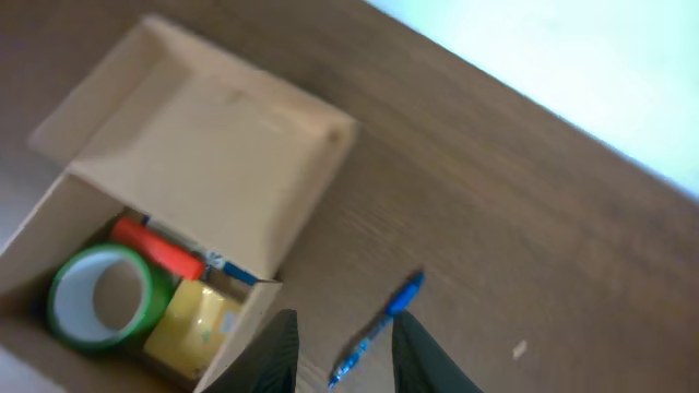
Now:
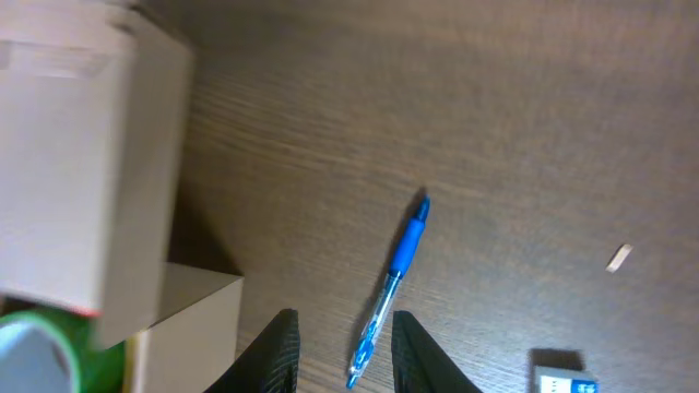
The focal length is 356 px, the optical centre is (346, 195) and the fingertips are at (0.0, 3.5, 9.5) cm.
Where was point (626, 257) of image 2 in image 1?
[524, 349]
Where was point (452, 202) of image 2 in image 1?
[435, 283]
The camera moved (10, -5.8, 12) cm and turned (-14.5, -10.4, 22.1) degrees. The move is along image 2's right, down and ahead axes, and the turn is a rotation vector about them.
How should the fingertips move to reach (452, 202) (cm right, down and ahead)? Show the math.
Same point in image 1: (435, 283)
Lens distortion: small
Without the rotation = (435, 283) rotated by (14.5, 10.4, -22.1) degrees = (515, 141)
Disparity in x = 515 - 452 = 63 px
Pixels from centre = 515 - 346 = 169 px
Depth = (focal length * move right - pixels from centre * move ahead) / disparity = (356 * 10 - 169 * 12) / 63 = (3560 - 2028) / 63 = 1532 / 63 = 24.3 cm
Right of the camera = (x - centre x) * depth / focal length = (452 - 346) * 24.3 / 356 = 7.2 cm
Down from the camera = (y - centre y) * depth / focal length = (202 - 195) * 24.3 / 356 = 0.5 cm
From the fingertips = (right, down, depth) - fingertips = (7.2, 0.5, 24.3) - (0.0, 3.5, 9.5) = (7.2, -3.0, 14.8) cm
Between the fingers? no
